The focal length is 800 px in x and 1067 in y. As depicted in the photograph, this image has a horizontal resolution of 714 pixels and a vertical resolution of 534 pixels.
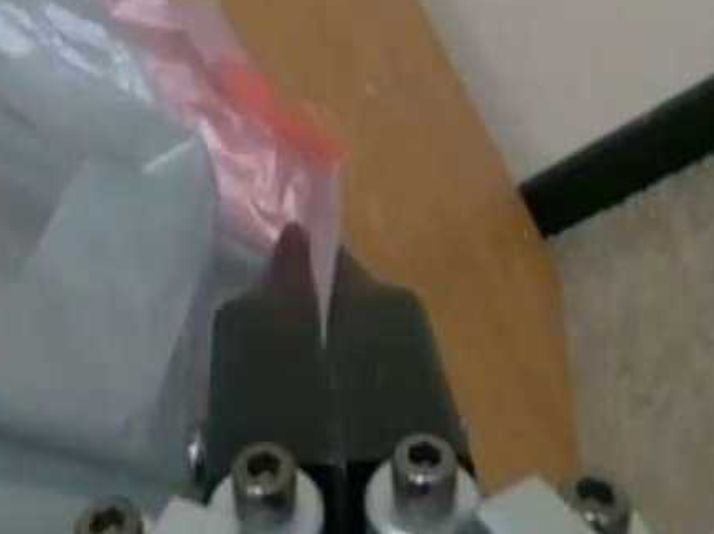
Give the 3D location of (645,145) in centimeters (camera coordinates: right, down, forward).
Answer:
(26.2, -8.6, 77.7)

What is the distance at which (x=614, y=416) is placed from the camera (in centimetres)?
67.5

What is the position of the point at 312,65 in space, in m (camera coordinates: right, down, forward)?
(-0.025, -0.083, 0.438)

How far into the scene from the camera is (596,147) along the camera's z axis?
0.786 metres

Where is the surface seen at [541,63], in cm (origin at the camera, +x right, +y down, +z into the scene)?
(16.2, -13.7, 73.7)

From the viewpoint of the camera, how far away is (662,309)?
0.704 metres

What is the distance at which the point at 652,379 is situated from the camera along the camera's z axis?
0.676 meters

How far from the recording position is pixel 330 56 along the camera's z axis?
0.466 meters

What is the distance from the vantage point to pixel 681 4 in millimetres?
710

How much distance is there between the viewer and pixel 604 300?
0.746 meters

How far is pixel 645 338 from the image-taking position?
70.0cm

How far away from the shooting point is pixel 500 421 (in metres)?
0.542

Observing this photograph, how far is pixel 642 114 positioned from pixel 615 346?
0.565 feet
